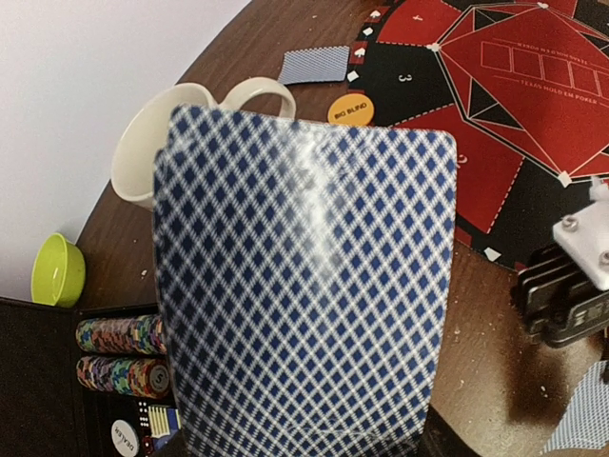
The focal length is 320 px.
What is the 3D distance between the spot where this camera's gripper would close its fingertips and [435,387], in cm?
16.9

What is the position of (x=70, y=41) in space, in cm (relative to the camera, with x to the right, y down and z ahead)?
(-31.3, -25.3, 27.6)

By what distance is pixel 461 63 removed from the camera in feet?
0.955

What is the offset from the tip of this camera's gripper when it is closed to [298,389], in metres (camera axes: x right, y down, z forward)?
(-0.004, -0.021, -0.032)

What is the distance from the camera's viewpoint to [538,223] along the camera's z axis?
226mm

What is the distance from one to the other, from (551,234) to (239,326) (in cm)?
26.9

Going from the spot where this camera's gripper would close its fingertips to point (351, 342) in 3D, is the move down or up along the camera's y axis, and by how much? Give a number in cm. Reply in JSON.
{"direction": "up", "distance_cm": 3.1}

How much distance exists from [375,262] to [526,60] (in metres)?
0.372

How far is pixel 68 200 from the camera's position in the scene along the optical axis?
0.374 metres

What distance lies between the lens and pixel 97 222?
1.286 ft

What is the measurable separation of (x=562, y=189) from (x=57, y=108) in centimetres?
58.4

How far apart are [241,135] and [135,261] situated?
35.6 centimetres

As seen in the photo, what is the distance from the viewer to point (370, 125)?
299 mm

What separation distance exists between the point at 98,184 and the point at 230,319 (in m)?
0.475

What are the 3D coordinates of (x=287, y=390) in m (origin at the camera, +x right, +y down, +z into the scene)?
(-0.005, 0.032, 0.061)

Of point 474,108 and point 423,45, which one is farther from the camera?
point 423,45

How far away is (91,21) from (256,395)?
479 millimetres

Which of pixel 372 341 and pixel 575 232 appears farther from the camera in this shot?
pixel 575 232

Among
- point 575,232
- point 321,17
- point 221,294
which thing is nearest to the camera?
point 221,294

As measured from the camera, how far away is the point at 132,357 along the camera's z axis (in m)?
0.274

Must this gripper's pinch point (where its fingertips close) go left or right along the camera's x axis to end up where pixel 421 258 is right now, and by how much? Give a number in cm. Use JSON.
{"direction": "right", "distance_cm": 2.1}

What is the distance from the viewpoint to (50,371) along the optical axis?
0.265 meters

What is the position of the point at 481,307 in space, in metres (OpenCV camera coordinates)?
(0.132, 0.055, 0.226)

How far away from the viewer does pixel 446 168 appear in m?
0.060

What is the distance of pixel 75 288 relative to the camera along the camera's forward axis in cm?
33.1

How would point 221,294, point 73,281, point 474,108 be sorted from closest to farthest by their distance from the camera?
point 221,294 < point 474,108 < point 73,281
